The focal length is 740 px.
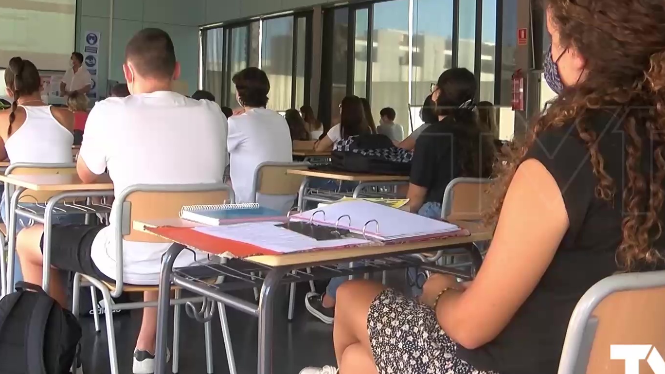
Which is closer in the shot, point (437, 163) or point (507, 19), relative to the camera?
point (437, 163)

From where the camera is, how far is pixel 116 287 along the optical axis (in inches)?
80.5

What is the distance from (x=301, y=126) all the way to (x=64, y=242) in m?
4.09

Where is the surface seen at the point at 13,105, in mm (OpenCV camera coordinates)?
(-1490, -379, 3362)

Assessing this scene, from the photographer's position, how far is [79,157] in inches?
88.2

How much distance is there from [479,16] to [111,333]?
639 cm

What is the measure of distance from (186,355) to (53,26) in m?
9.09

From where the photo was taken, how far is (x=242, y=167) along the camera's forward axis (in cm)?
352

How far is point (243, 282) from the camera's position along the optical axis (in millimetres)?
1619

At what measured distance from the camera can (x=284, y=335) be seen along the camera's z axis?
121 inches

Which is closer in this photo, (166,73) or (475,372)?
(475,372)

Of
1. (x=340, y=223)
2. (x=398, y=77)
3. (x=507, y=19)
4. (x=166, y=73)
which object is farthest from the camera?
(x=398, y=77)

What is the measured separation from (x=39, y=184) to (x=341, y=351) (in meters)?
1.18

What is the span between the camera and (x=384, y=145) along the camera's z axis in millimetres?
3568

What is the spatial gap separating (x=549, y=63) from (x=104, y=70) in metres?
10.6

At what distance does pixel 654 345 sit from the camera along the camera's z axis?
1117 mm

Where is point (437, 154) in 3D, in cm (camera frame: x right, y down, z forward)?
(41, -13, 290)

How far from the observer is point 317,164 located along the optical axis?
366 cm

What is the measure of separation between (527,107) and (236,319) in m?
4.53

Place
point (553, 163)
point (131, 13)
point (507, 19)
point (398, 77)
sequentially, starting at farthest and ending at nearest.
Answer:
1. point (131, 13)
2. point (398, 77)
3. point (507, 19)
4. point (553, 163)

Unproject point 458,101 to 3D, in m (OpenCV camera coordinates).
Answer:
(0.50, -0.34, 2.93)

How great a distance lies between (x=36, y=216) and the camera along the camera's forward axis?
2.33m

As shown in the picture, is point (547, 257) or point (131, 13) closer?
point (547, 257)
